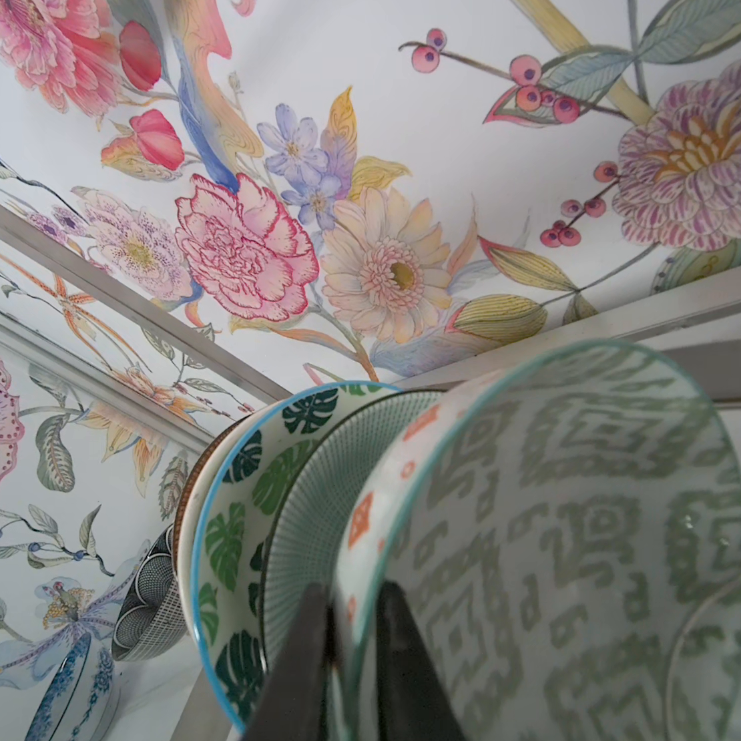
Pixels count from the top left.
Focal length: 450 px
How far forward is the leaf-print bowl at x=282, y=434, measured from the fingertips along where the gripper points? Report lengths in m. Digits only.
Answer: 0.081
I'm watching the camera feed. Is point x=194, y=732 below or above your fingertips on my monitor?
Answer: below
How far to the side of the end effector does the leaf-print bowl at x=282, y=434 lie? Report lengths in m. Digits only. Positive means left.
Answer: +0.024
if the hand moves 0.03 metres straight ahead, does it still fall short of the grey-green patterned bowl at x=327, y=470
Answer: yes
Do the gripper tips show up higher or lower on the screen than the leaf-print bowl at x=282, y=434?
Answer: lower
